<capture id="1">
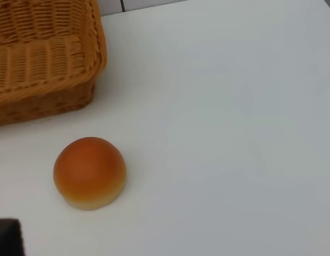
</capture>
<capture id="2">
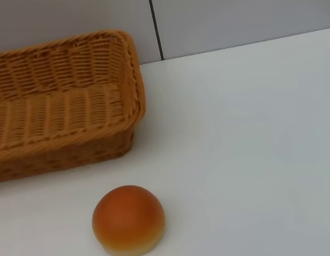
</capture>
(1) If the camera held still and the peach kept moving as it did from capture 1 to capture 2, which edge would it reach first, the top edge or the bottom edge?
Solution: the bottom edge
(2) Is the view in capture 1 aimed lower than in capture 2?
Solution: yes
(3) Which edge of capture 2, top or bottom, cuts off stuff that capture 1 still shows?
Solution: bottom
